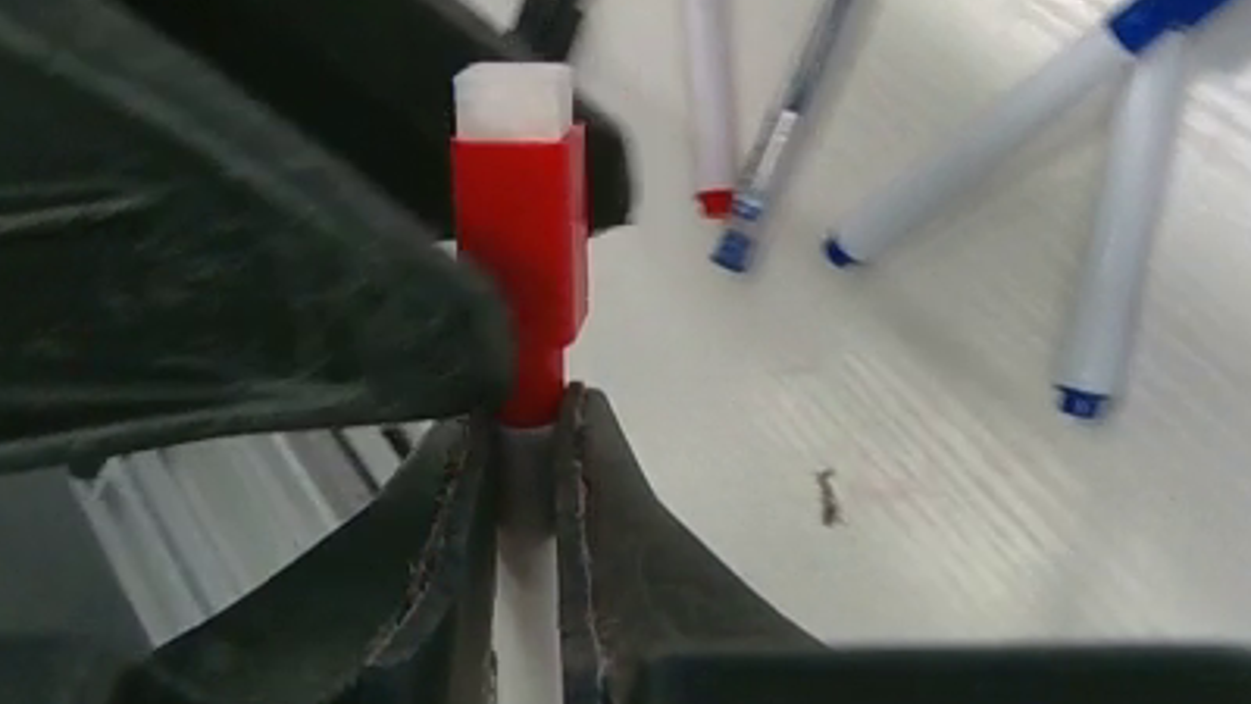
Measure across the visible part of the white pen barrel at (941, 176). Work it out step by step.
Physical size ≈ 6.7 cm
Opposite edges: (837, 256), (1116, 44)
Size in pixels = √((1116 − 837)² + (256 − 44)²) = 350 px
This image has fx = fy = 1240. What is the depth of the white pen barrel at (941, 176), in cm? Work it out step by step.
Distance = focal length × physical size ÷ size in pixels = 1240 × 6.7 ÷ 350 = 23.7 cm
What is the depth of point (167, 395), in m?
0.122
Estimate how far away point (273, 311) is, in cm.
11.5
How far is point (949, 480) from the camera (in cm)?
24.2
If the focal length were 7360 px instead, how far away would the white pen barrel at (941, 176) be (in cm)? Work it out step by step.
Distance = focal length × physical size ÷ size in pixels = 7360 × 6.7 ÷ 350 = 140.9 cm
